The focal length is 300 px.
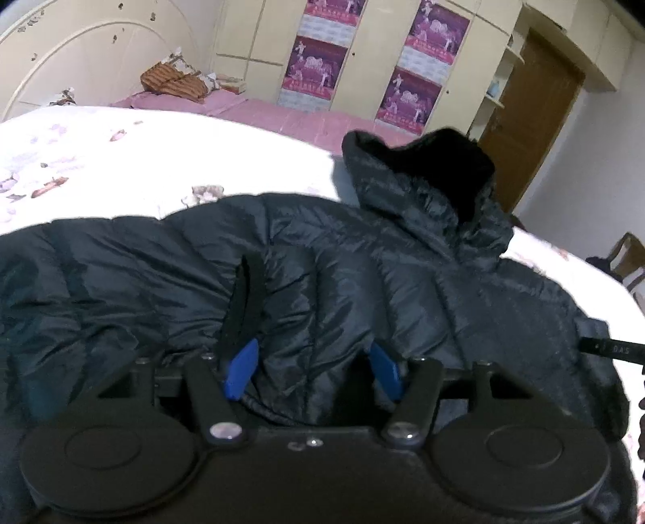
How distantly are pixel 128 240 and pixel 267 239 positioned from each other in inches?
4.07

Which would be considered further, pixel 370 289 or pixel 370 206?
pixel 370 206

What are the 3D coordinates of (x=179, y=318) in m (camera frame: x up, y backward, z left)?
(-0.024, -0.143, 0.069)

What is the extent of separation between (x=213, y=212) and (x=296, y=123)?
1350 millimetres

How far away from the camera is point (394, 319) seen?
0.20m

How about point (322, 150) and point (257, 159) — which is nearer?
point (257, 159)

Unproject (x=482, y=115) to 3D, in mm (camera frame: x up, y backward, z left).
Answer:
(1466, -2217, -1559)

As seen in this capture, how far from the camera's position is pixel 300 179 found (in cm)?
35.6

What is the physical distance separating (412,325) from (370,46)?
7.265ft

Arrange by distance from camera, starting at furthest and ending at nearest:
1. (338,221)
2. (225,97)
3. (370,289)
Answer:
(225,97) → (338,221) → (370,289)

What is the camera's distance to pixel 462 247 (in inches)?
12.56

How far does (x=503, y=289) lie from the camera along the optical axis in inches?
11.47

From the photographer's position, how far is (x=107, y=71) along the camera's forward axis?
2.677 ft

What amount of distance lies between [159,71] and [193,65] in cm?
49.0

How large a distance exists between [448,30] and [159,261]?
2395mm

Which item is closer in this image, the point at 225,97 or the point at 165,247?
the point at 165,247

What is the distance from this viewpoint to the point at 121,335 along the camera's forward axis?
12.0 centimetres

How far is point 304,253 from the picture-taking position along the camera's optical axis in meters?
0.22

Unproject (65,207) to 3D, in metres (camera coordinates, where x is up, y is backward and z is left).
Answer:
(0.062, -0.211, 0.239)

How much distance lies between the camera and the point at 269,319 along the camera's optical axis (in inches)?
6.59

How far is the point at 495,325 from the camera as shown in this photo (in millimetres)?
238

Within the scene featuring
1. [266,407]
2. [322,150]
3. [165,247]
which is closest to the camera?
[266,407]

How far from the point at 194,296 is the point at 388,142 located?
156.1 centimetres
